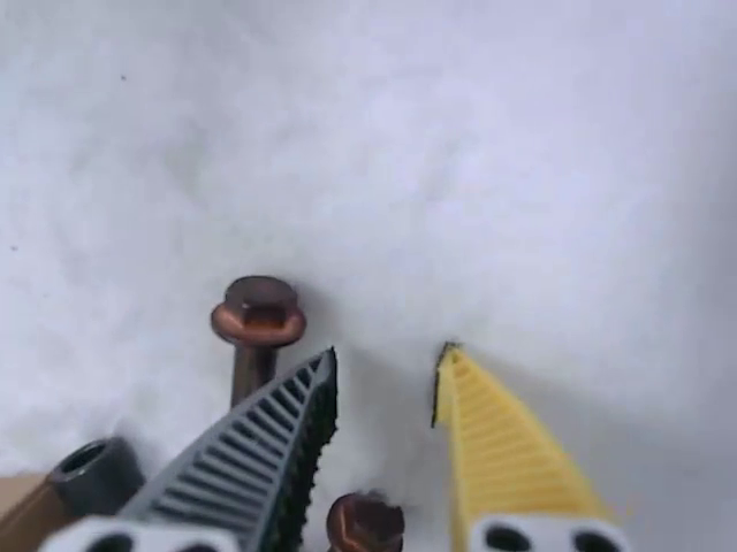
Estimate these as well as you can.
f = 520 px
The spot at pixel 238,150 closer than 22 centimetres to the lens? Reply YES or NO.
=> YES
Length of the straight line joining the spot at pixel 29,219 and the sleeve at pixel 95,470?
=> about 7.0 centimetres
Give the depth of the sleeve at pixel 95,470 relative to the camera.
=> about 14.1 centimetres
